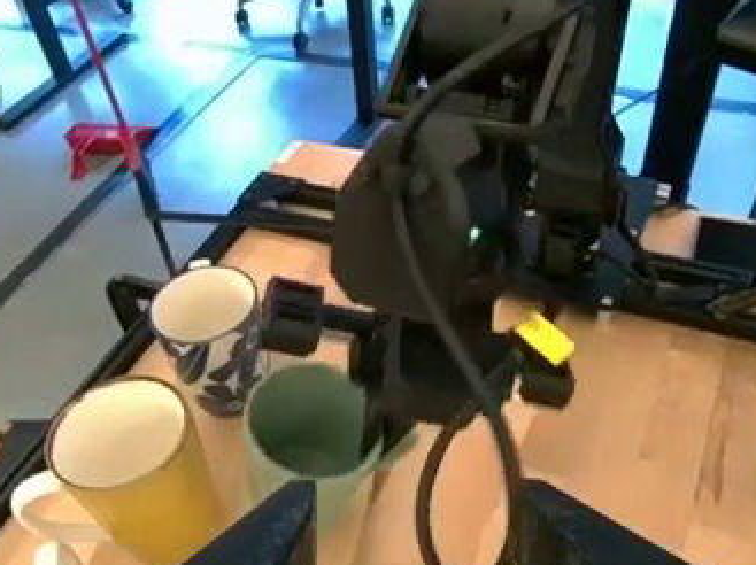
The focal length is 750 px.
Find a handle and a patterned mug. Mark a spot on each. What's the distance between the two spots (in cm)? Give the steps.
Handle: at (42, 485), depth: about 48.2 cm
Patterned mug: at (205, 304), depth: about 57.9 cm
Difference across the image: about 15.5 cm
Depth difference = 57.9 - 48.2 = 9.7 cm
Total distance = sqrt(difference across the image^2 + depth difference^2) = sqrt(15.5^2 + 9.7^2) = 18.3 cm
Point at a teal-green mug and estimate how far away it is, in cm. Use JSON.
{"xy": [306, 403], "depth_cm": 50.4}
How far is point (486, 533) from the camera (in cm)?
58.7
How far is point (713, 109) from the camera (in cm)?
236.0
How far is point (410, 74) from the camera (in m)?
0.35
